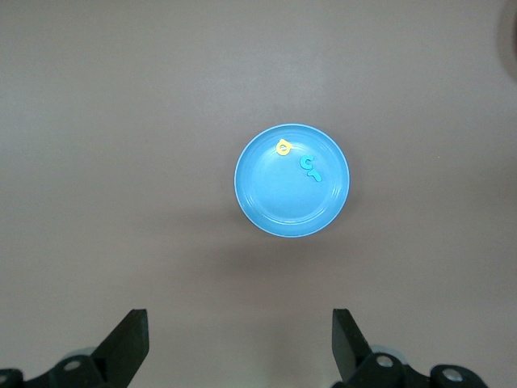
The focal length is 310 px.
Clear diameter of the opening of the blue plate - 7.3 inches
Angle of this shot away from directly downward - 10°
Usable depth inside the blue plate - 0.8 inches
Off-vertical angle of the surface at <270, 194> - 87°
